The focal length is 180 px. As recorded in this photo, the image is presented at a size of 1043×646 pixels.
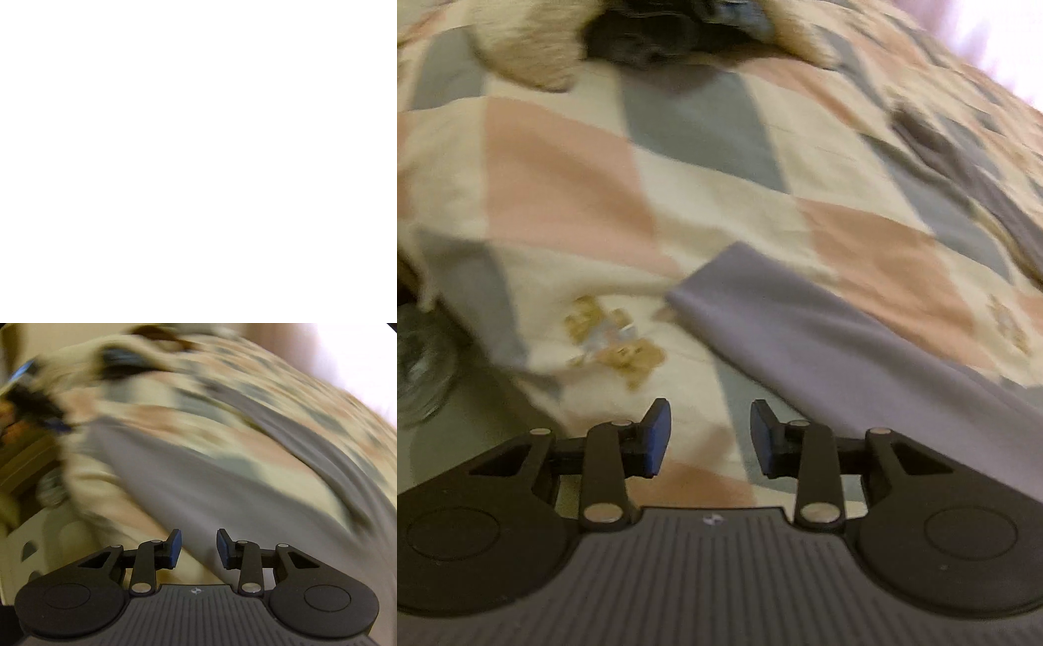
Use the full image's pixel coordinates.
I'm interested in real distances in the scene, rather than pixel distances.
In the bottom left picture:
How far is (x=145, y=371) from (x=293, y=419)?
20.68 inches

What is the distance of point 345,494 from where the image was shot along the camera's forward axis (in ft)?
0.863

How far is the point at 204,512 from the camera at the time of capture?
9.55 inches

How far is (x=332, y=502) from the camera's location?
0.263 metres

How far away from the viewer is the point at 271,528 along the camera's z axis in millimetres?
224

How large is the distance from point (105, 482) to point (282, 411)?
1.780ft

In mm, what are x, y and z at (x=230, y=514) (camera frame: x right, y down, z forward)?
(45, 29, 242)

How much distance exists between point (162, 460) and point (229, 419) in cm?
22.6

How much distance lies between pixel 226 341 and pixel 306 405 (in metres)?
0.843

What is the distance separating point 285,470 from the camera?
0.996 feet

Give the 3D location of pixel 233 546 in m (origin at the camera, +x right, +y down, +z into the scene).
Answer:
(0.021, 0.031, 0.102)

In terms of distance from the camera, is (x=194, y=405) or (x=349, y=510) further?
(x=194, y=405)

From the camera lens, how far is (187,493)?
0.266 metres

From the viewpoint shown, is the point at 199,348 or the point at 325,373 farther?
the point at 325,373

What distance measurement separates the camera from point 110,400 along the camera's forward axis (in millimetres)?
478

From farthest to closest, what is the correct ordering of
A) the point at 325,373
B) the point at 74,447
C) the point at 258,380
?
1. the point at 325,373
2. the point at 258,380
3. the point at 74,447

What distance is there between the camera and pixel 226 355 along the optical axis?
0.790 metres

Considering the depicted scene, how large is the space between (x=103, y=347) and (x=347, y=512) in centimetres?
80.5

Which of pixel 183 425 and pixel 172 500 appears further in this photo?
pixel 183 425

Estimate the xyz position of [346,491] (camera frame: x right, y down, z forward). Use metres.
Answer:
(0.282, -0.001, 0.266)

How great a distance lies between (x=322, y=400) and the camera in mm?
643

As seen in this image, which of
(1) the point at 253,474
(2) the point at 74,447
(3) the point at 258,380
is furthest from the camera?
(3) the point at 258,380

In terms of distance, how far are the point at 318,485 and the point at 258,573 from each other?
0.295 m
